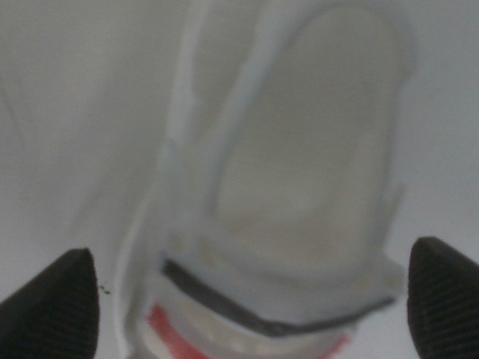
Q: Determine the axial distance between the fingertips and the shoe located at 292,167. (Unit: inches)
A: approx. 1.1 inches
